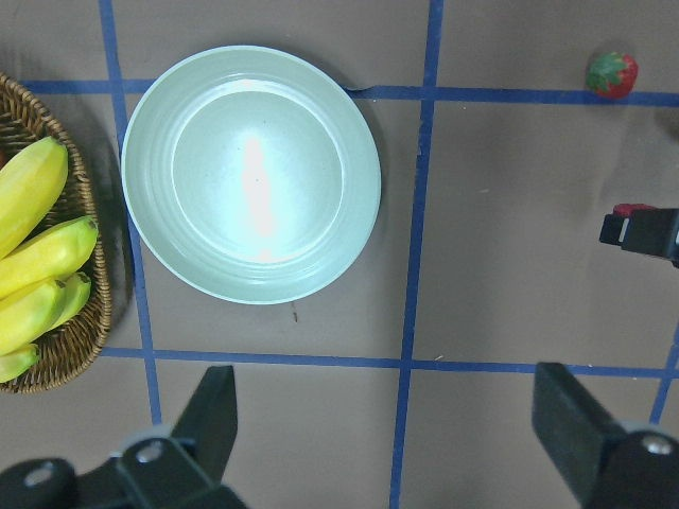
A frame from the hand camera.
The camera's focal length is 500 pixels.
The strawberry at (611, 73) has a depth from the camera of 337 mm.
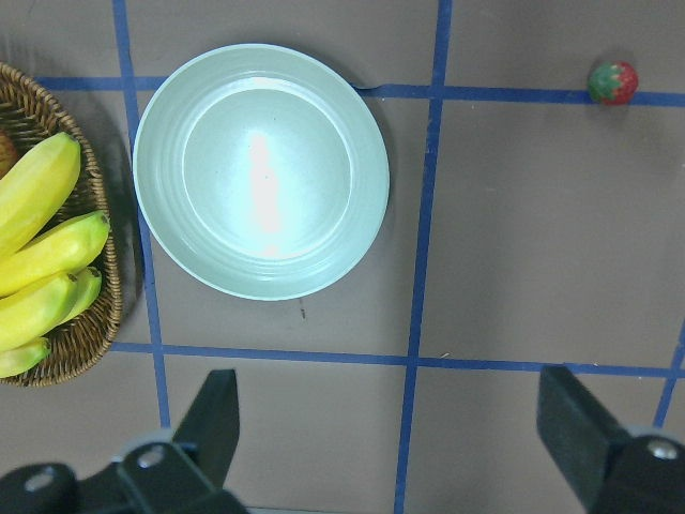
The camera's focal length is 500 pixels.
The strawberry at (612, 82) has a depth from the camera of 348 mm.
